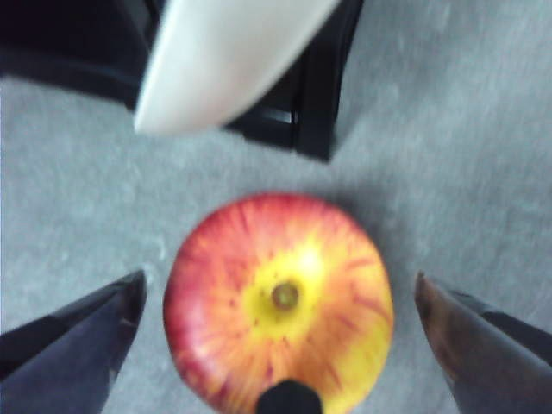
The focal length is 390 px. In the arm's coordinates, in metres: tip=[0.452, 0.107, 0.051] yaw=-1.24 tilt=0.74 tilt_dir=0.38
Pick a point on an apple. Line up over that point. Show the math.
Apple: at (279, 302)
Going straight down, the gripper lands at: (282, 280)
Offset right in the picture ≈ 0.000 m
Offset up in the picture ≈ -0.010 m
Picture right, in the arm's axes = (cos(yaw), sin(yaw)) = (cos(-1.24), sin(-1.24)) = (0.325, -0.946)
Picture up, in the arm's axes = (-sin(yaw), cos(yaw)) = (0.946, 0.325)
Move = offset right × picture right + offset up × picture up = 0.000 × (0.325, -0.946) + (-0.010) × (0.946, 0.325) = (-0.009, -0.003) m
Target = tip + move = (0.452, 0.107) + (-0.009, -0.003) = (0.443, 0.104) m
Distance to move = √((-0.009)² + (-0.003)²) = 0.009 m
Lined up already (within 0.02 m)? 0.009 < 0.02, so yes
